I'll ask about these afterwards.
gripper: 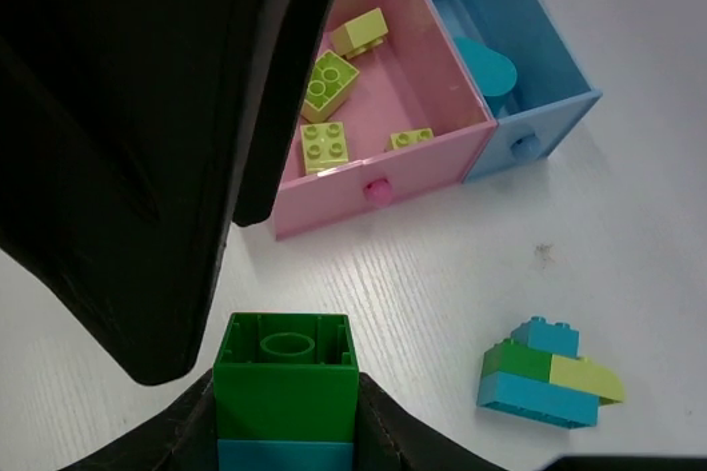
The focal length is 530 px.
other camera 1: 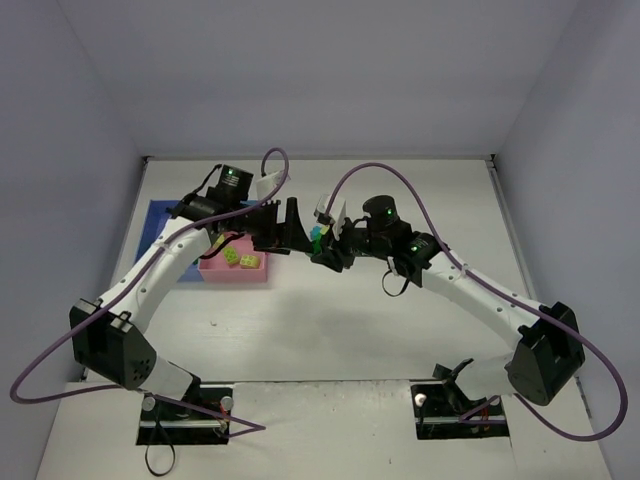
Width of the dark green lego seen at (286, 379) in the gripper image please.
~3.1 cm
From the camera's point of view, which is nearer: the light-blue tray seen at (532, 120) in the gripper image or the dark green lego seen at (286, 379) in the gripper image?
The dark green lego
